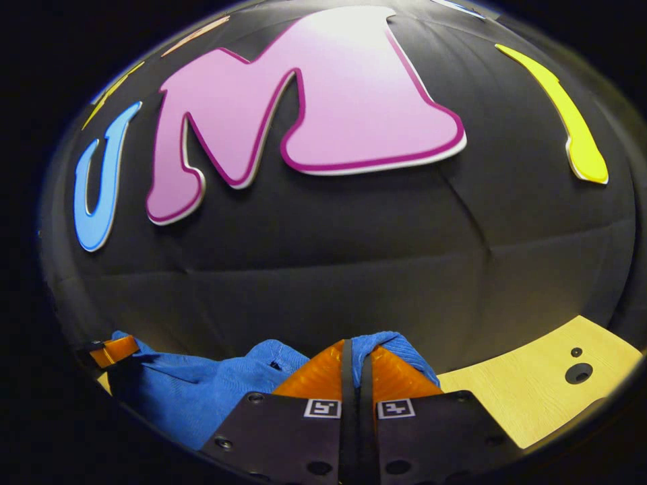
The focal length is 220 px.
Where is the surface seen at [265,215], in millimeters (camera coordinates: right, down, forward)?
(-49, -25, 175)

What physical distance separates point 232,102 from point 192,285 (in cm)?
22.0

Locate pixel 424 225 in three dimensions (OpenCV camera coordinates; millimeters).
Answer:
(79, -16, 156)

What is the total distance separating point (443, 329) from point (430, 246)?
107 mm

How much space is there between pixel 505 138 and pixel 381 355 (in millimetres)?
226

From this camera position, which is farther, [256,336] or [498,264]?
[256,336]

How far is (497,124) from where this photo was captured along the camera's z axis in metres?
0.12

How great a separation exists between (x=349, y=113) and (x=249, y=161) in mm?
92

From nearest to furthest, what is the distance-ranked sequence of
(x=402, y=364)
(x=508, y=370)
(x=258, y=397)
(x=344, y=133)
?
(x=258, y=397)
(x=402, y=364)
(x=344, y=133)
(x=508, y=370)

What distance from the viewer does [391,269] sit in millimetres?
170

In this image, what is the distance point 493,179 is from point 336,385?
0.666ft

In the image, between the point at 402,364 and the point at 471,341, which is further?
the point at 471,341

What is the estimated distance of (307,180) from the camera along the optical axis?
162 mm

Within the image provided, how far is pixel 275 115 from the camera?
0.495 ft

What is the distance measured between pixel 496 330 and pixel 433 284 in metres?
0.13

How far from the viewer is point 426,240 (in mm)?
159

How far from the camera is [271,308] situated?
0.20 metres

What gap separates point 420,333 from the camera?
18.5cm

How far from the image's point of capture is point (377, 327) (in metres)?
0.19

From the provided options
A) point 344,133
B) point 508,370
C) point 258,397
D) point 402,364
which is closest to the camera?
point 258,397

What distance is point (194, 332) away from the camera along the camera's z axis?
0.24m

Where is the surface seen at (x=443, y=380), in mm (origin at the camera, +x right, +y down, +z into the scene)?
(159, 222, 207)

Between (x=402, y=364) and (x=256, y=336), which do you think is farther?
(x=256, y=336)
